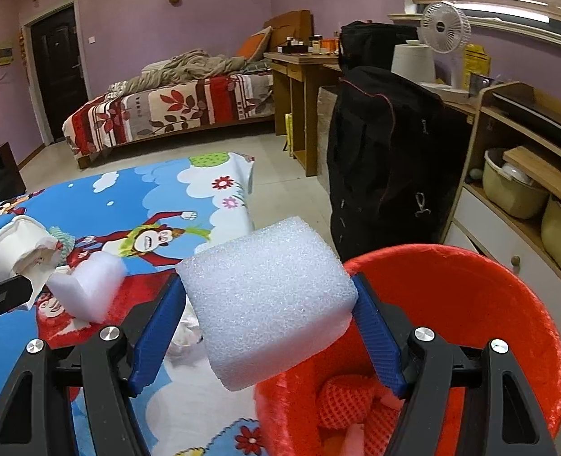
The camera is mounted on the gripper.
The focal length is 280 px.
Given 0.3 ft, is point (75,396) nearer the camera than that? No.
Report the depth value at point (154,155). Answer in feet. 7.0 ft.
What distance is point (105,82) from the camera at in feet? 9.1 ft.
What's the distance from my viewpoint to point (65,187) in feet? 1.6 ft.
Depth estimate for point (114,82), please. Answer in feet. 9.3 ft.
For this image, determine the depth of point (356,22). Answer in feet. 2.9 ft.
Quick one: depth of point (197,145) in feet? 7.3 ft.
